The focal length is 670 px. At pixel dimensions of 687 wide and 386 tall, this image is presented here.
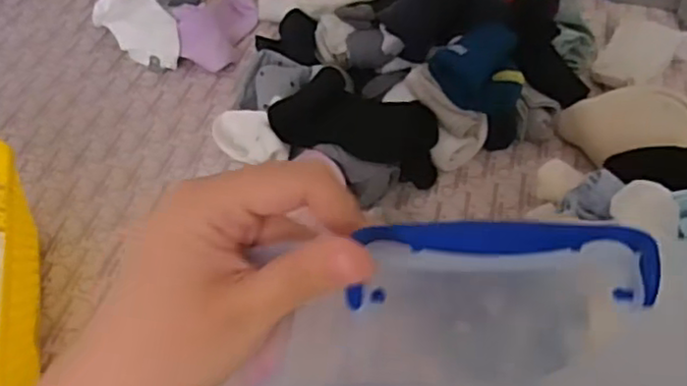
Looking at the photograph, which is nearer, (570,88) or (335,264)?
(335,264)

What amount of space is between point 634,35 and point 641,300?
2.098 ft

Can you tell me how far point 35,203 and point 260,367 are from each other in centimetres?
30.0

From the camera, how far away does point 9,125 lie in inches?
27.93

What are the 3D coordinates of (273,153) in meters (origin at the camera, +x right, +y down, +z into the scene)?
(-0.068, -0.038, 0.639)

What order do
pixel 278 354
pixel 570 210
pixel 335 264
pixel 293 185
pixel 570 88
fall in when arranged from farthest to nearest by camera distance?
pixel 570 88
pixel 570 210
pixel 278 354
pixel 293 185
pixel 335 264

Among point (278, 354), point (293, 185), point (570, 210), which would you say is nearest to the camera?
point (293, 185)

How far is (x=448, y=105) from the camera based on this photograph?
64.1cm

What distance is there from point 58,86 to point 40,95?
0.89 inches

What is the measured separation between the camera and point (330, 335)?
20.64 inches

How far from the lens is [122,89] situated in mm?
753

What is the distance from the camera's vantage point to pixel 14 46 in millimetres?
790

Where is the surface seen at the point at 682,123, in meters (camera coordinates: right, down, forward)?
(0.326, -0.068, 0.664)

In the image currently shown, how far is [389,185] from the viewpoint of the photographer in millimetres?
643

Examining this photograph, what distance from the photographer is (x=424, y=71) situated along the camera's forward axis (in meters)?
0.66

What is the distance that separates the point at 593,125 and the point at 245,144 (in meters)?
0.35

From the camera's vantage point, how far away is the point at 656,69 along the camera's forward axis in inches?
30.29

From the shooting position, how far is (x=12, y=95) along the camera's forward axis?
2.427 feet

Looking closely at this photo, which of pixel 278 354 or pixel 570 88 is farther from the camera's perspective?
pixel 570 88

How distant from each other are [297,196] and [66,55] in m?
0.65

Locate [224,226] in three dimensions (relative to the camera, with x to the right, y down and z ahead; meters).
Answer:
(-0.042, 0.012, 0.233)

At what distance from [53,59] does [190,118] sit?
0.668ft
